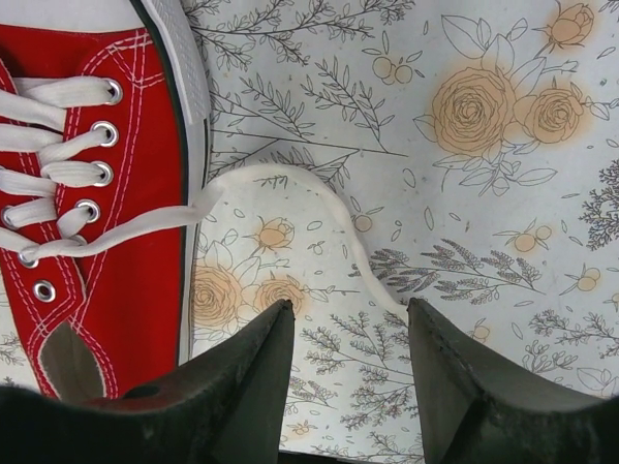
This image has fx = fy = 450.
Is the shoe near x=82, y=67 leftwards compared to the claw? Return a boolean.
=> True
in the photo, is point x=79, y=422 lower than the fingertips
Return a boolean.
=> True.
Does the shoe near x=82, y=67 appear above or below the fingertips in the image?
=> Above.
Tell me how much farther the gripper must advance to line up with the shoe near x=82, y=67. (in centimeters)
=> 7.6 centimeters.
